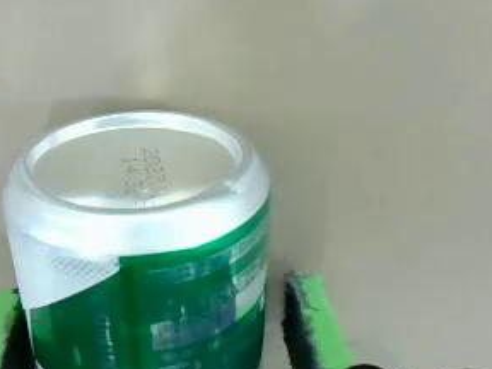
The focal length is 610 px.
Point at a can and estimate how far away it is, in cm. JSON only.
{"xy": [137, 210], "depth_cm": 10.3}
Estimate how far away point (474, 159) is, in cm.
14.7
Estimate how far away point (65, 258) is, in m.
0.104
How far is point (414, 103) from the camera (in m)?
0.142
